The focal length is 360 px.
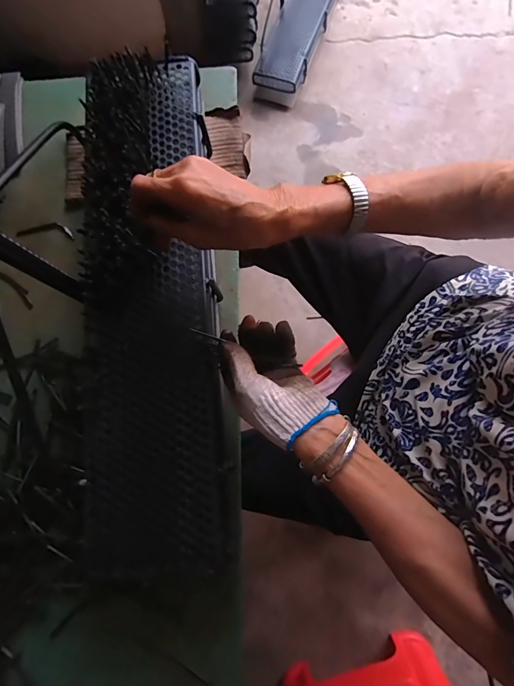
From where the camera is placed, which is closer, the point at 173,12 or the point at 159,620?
the point at 159,620

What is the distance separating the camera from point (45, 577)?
412 millimetres

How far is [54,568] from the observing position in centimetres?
41.3

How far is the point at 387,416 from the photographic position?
0.421 meters

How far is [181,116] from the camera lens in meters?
0.448

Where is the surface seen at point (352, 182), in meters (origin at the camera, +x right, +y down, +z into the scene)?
(0.085, -0.144, 0.321)

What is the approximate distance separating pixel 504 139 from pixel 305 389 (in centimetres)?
135.9

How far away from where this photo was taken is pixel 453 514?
35.3cm

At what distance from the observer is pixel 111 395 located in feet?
1.251

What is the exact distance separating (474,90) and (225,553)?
1589mm

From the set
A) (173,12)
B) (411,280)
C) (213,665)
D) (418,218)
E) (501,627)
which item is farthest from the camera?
(173,12)

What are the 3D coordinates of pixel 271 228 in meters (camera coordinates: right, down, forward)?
(0.012, -0.096, 0.300)

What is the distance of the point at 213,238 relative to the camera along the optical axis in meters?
0.304

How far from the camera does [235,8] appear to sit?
1140 mm

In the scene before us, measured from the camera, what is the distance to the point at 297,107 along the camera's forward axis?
4.059 ft

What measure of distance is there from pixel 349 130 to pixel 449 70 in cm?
42.3

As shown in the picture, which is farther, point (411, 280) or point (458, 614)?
point (411, 280)

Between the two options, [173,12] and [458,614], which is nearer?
[458,614]

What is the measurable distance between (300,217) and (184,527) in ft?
1.028

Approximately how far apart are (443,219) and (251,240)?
0.195m

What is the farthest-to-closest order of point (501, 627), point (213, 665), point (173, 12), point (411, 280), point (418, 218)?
point (173, 12), point (411, 280), point (213, 665), point (418, 218), point (501, 627)

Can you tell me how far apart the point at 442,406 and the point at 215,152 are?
1.469ft

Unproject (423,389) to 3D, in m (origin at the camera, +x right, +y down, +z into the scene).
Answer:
(0.180, 0.050, 0.388)
